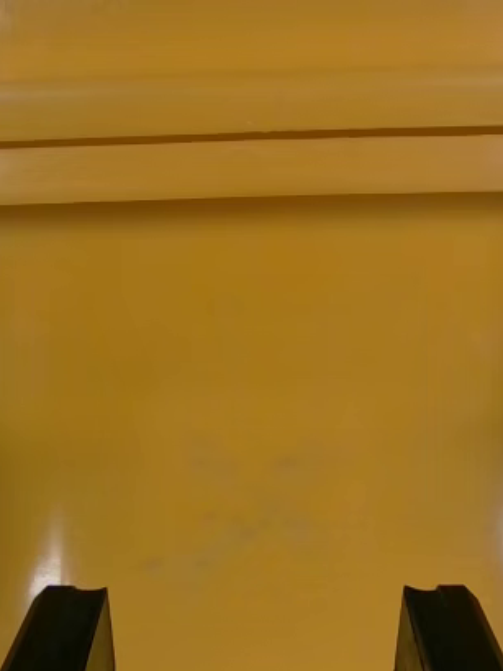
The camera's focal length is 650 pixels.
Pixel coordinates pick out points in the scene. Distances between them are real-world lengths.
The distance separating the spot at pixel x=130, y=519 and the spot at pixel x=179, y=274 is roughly 10.8 centimeters.
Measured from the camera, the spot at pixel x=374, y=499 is 27.5 centimeters away.
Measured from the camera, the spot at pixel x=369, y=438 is 26.7 centimeters away.
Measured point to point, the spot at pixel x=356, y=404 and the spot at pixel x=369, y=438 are 1.6 centimeters apart.
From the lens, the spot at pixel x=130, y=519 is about 27.7 centimeters away.
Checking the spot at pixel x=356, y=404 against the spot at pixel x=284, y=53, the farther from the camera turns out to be the spot at pixel x=356, y=404.
